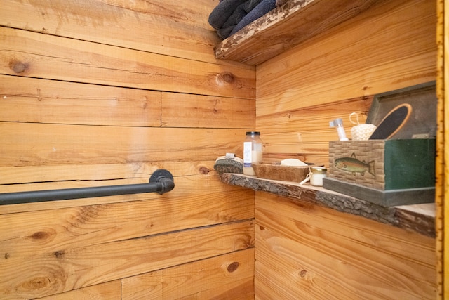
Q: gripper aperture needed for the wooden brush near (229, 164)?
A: 68 millimeters
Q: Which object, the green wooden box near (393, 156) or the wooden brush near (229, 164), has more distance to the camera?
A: The wooden brush
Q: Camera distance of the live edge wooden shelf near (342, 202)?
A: 647 millimeters
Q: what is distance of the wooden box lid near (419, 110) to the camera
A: 650 millimeters
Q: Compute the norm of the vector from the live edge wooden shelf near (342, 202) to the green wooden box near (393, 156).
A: 148 millimeters
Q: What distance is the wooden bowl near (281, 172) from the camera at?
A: 860 millimeters
